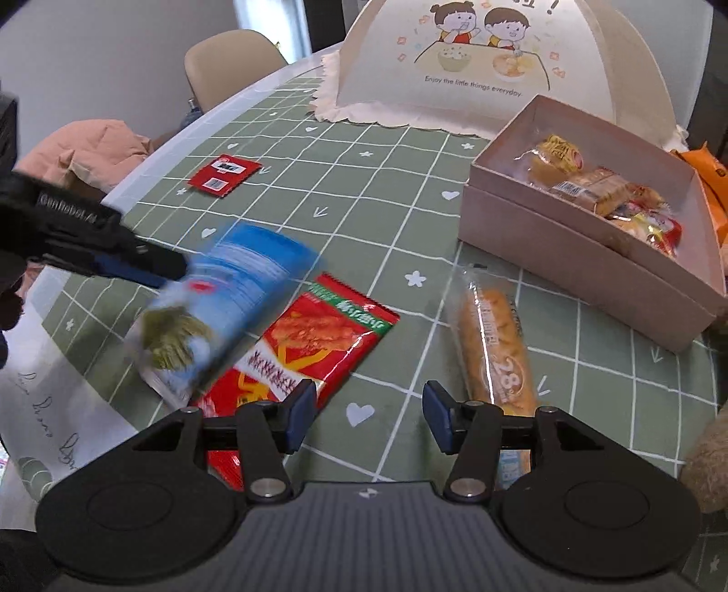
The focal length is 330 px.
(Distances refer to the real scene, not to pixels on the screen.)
the spot at [540, 369]–the spot at [382, 90] distance: 37.3cm
nearer of the spot at [430, 237] and the spot at [361, 91]: the spot at [430, 237]
depth reading for the spot at [98, 207]: 12.0cm
